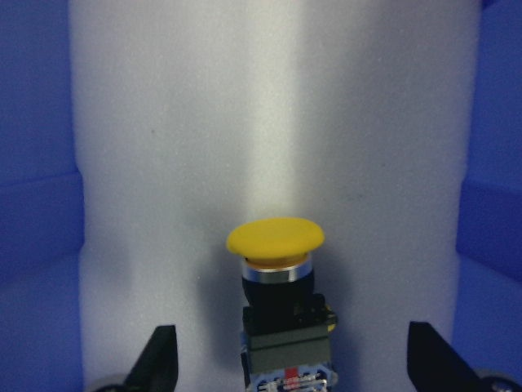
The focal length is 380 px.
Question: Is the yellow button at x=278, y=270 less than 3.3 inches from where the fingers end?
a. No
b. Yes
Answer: b

